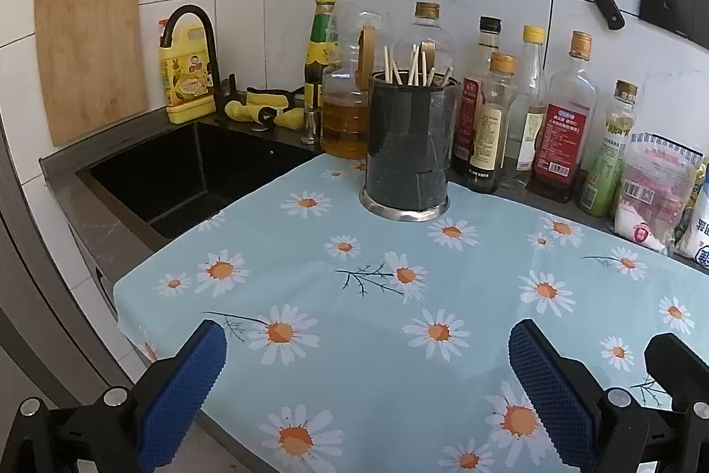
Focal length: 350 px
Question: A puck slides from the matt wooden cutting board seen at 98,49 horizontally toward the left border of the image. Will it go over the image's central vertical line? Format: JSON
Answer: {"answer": "no"}

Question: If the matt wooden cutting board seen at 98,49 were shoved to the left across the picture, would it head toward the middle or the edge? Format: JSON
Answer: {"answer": "the edge"}

